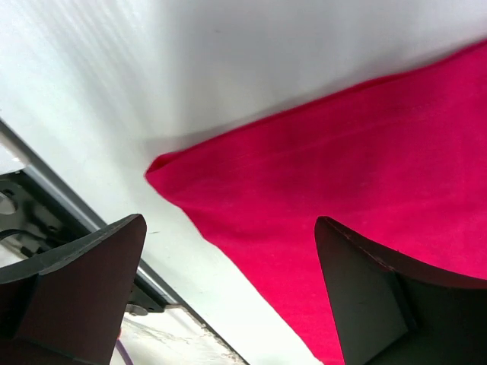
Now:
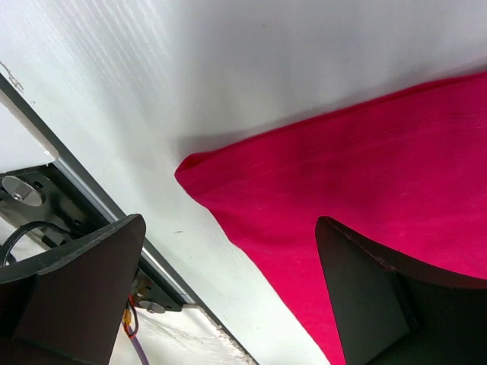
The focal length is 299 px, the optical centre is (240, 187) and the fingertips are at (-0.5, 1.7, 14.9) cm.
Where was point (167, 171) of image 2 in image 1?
[137, 173]
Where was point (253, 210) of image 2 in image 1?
[225, 207]
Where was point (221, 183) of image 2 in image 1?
[190, 182]
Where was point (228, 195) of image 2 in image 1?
[200, 193]
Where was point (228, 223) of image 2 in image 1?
[201, 221]
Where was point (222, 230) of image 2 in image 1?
[196, 228]
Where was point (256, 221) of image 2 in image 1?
[227, 217]
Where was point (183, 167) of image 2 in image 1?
[152, 168]
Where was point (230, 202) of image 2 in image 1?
[202, 200]
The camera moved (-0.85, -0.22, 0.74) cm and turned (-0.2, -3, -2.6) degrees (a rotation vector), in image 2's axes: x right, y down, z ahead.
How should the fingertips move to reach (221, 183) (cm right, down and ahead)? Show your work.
Match in image 1: (190, 182)
Lens distortion: small
Without the rotation = (190, 182) rotated by (0.2, 3, 2.6) degrees = (206, 179)
Disparity in x = 206 - 221 = -15 px
Pixels from centre = 206 - 240 = -34 px
Depth = (focal length * move right - pixels from centre * move ahead) / disparity = (299 * (-0.85) - (-34) * 0.74) / (-15) = (-254.15 - (-25.16)) / (-15) = -228.99 / (-15) = 15.3 cm
Right of the camera = (x - centre x) * depth / focal length = (221 - 240) * 15.3 / 299 = -1.0 cm
Down from the camera = (y - centre y) * depth / focal length = (183 - 187) * 15.3 / 299 = -0.2 cm
From the fingertips = (right, down, depth) - fingertips = (-1.0, -0.2, 15.3) - (-0.5, 1.7, 14.9) = (-0.5, -1.9, 0.4) cm
Between the fingers? no
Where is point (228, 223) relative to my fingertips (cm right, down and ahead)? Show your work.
Match in image 1: (201, 221)
Lens distortion: small
Without the rotation = (201, 221) rotated by (0.2, 3, 2.6) degrees = (215, 218)
Disparity in x = 215 - 228 = -13 px
Pixels from centre = 215 - 240 = -25 px
Depth = (focal length * move right - pixels from centre * move ahead) / disparity = (299 * (-0.85) - (-25) * 0.74) / (-13) = (-254.15 - (-18.5)) / (-13) = -235.65 / (-13) = 18.1 cm
Right of the camera = (x - centre x) * depth / focal length = (228 - 240) * 18.1 / 299 = -0.7 cm
Down from the camera = (y - centre y) * depth / focal length = (223 - 187) * 18.1 / 299 = 2.2 cm
From the fingertips = (right, down, depth) - fingertips = (-0.7, 2.2, 18.1) - (-0.5, 1.7, 14.9) = (-0.2, 0.5, 3.2) cm
Between the fingers? no
